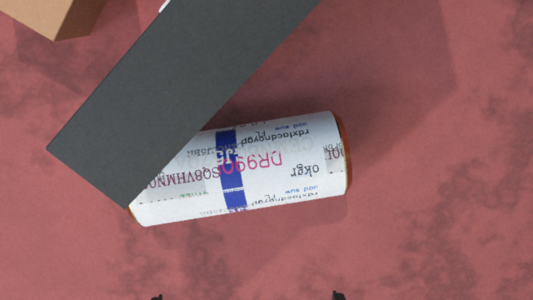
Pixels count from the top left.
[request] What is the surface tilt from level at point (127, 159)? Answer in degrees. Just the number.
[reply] 0
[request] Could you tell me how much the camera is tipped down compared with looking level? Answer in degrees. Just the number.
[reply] 71
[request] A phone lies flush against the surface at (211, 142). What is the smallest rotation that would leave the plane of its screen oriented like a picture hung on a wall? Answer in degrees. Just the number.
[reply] 29
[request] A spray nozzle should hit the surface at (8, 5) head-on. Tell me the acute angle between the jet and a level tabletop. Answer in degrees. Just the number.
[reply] 90
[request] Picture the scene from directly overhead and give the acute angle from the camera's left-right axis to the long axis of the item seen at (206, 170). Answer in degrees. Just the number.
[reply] 9
